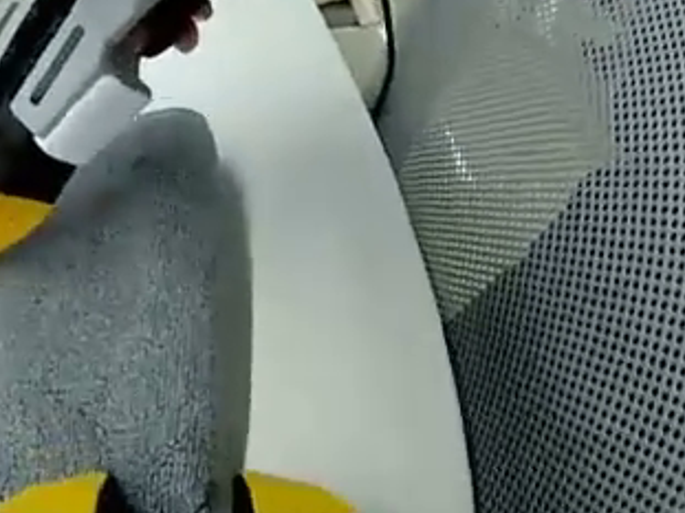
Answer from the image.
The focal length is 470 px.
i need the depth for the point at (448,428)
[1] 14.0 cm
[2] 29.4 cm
1
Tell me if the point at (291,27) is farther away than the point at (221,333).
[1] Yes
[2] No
1
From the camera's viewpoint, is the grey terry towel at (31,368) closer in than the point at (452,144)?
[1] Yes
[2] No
1
